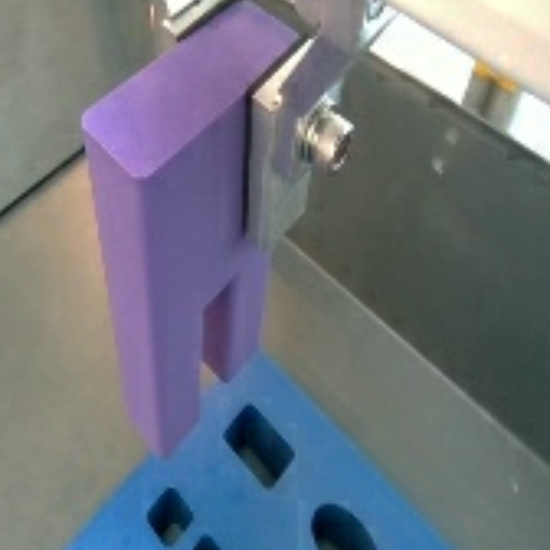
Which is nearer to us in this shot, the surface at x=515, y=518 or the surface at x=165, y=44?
The surface at x=165, y=44.
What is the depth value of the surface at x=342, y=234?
47.1 centimetres.
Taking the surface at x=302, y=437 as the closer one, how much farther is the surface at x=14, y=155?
15.2 centimetres.
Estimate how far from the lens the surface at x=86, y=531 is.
30.0 centimetres.
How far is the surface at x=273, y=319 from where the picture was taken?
45.8 centimetres.
